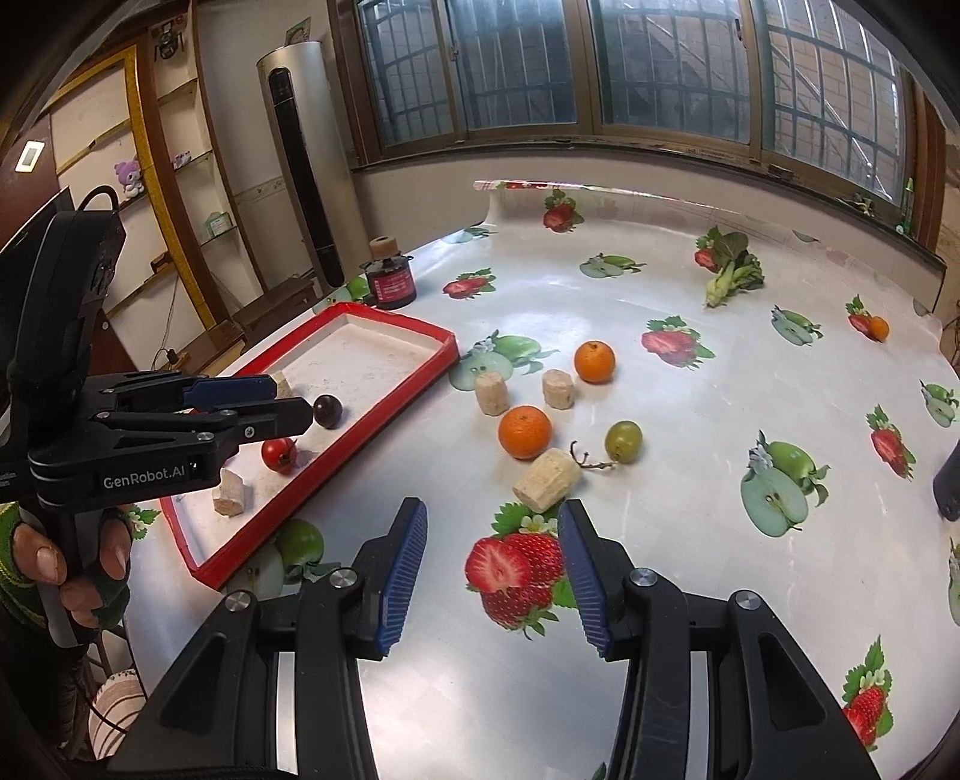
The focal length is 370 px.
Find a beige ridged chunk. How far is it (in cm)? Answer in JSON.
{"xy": [551, 475], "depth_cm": 21.4}
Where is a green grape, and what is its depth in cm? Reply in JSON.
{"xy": [624, 437], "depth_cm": 22.9}
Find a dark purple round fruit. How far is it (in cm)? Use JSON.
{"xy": [328, 410], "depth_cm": 29.2}
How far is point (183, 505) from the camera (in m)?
0.253
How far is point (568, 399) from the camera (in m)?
0.278
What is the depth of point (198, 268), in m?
1.405
